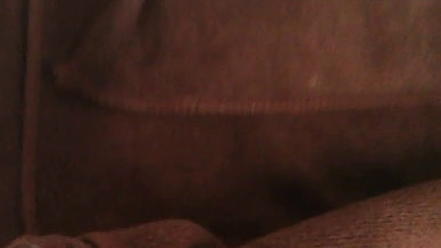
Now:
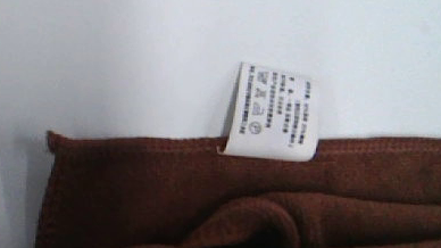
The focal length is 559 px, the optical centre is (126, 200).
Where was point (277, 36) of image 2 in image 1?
out of view
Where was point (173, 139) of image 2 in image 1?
out of view
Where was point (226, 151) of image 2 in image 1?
out of view
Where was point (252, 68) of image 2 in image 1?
out of view
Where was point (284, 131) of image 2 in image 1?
out of view
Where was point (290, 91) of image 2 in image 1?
out of view
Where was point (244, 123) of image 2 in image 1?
out of view
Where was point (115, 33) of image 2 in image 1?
out of view
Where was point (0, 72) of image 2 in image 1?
out of view
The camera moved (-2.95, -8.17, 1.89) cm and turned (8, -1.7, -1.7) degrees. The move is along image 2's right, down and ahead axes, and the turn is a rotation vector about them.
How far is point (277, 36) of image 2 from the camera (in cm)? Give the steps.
Same point in image 1: out of view, so can't triangulate
Estimated depth ≈ 18.0 cm
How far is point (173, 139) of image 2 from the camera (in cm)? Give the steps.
Same point in image 1: out of view, so can't triangulate
Estimated depth ≈ 16.8 cm
